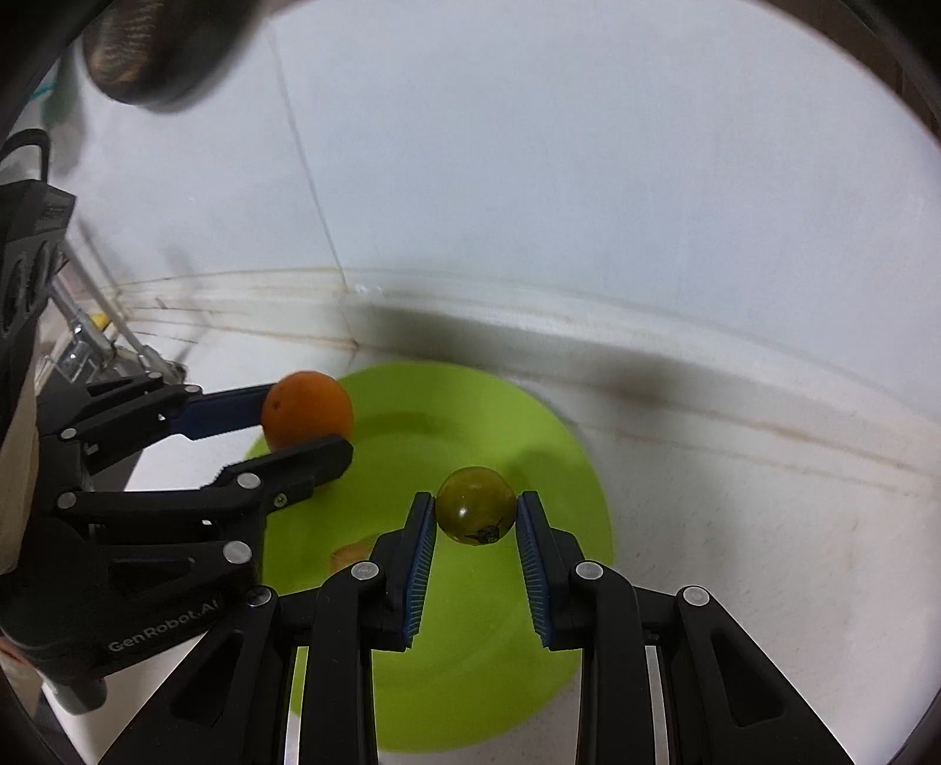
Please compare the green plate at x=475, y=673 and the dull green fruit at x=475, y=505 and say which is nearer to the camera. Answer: the dull green fruit
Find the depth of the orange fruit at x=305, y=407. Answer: 13.1 cm
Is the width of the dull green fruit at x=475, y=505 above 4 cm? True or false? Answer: false
